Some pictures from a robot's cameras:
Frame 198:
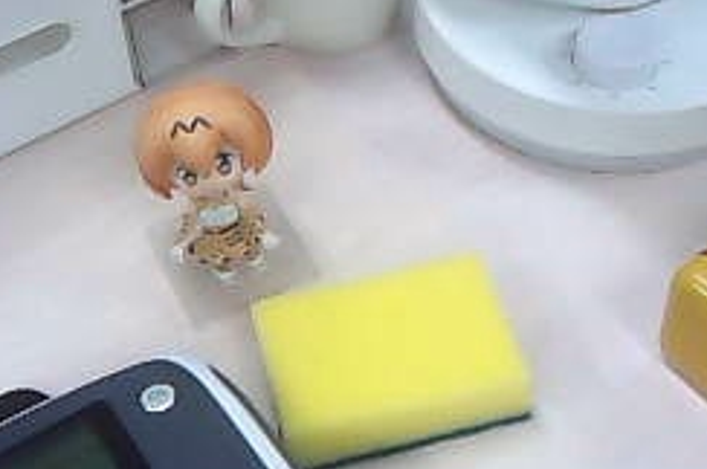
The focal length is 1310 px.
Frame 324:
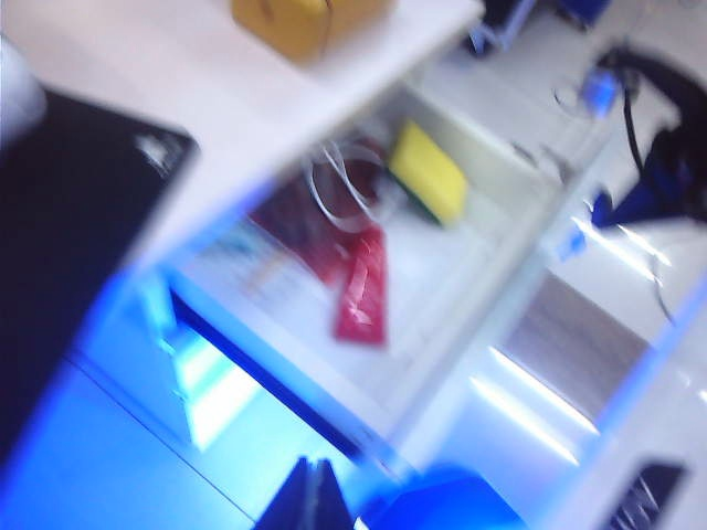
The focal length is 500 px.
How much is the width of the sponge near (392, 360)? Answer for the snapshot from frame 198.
approx. 10.1 centimeters

